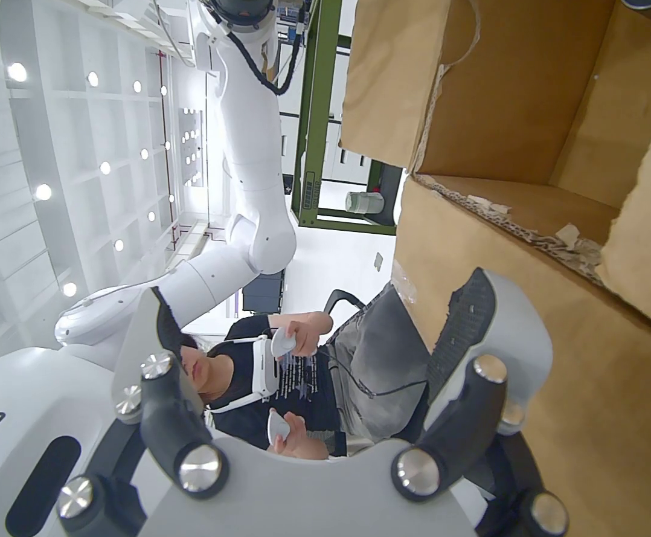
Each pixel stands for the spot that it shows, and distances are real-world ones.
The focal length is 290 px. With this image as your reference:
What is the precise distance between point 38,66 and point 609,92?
608.9 cm

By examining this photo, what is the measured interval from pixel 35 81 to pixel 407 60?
19.213 feet

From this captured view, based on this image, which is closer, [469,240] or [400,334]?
[469,240]

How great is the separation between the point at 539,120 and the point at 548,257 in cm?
20.1

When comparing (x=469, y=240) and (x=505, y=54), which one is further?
(x=505, y=54)

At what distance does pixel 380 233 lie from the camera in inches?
37.03

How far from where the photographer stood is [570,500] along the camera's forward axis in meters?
0.117

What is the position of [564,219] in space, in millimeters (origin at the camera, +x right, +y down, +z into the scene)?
(146, -30, 171)

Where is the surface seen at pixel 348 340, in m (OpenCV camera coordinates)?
(0.059, 0.216, 0.862)

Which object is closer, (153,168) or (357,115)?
(357,115)

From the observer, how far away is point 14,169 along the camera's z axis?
3517 mm

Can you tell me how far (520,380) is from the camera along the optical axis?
0.075m

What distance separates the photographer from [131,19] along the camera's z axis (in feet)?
15.340

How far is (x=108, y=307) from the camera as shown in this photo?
374 mm

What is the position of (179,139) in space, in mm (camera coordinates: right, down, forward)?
(-3383, -2938, 6396)

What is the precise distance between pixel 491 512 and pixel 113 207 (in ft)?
21.767

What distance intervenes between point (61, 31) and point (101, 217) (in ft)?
9.438

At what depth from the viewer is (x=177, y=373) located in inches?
3.03

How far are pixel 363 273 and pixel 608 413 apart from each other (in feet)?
8.594

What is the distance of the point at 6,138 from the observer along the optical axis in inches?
132.73

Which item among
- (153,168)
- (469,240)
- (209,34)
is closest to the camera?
(469,240)

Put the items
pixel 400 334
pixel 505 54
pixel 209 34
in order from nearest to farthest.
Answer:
pixel 505 54 < pixel 209 34 < pixel 400 334

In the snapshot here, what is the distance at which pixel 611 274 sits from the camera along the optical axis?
0.106 metres
